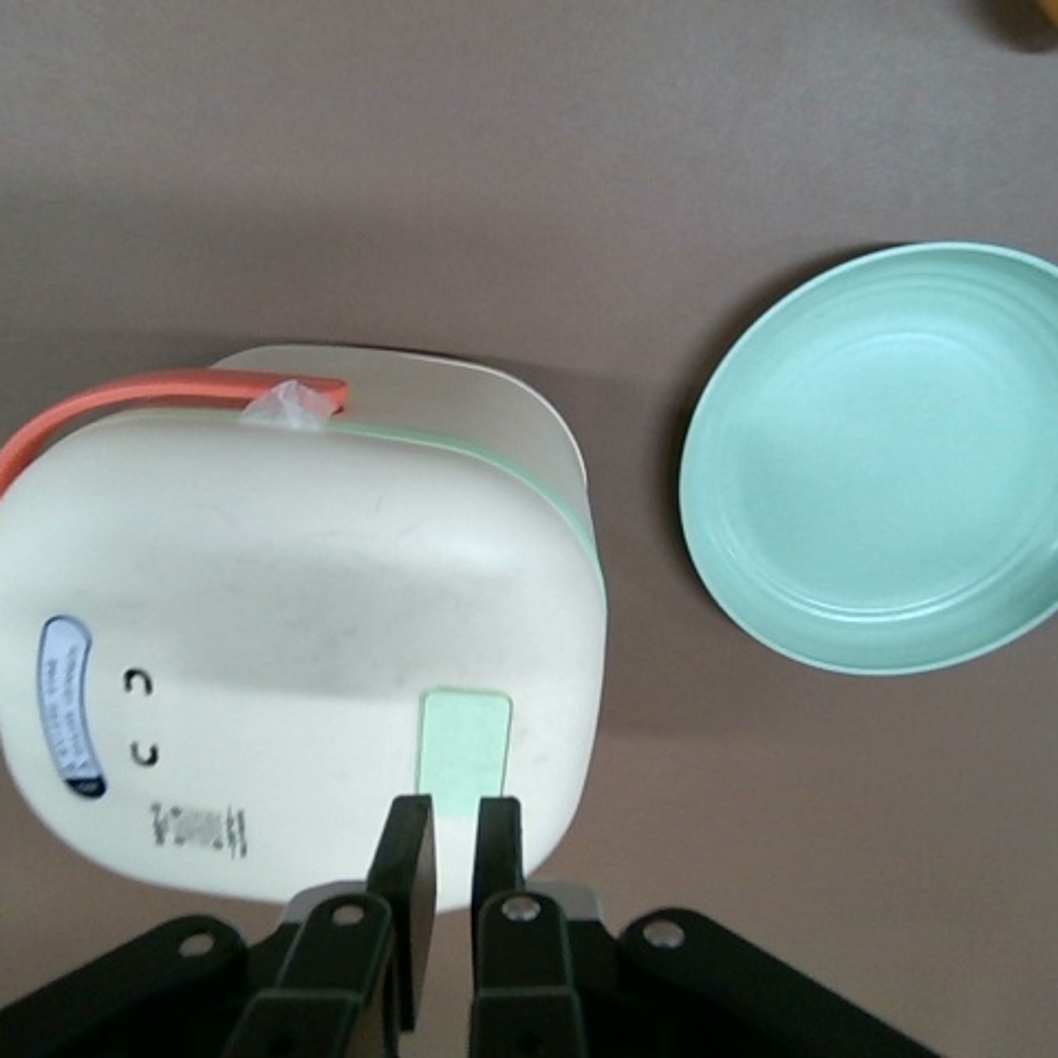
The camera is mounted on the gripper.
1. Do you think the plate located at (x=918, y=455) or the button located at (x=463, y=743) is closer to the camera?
the button
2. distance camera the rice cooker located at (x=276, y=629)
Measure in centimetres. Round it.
roughly 23 centimetres
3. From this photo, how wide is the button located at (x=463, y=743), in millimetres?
roughly 25 millimetres
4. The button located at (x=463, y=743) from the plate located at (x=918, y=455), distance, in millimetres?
roughly 261 millimetres
